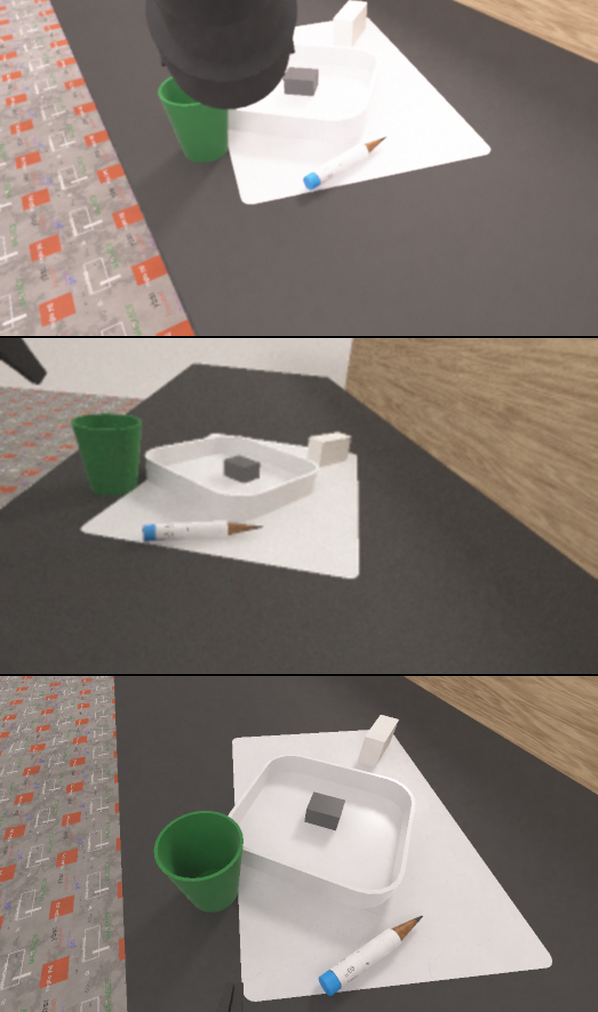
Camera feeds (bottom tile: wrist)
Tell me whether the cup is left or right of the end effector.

I'm going with left.

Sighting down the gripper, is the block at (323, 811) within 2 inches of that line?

No.

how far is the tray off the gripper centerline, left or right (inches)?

Roughly 3.2 inches to the right for the tray.

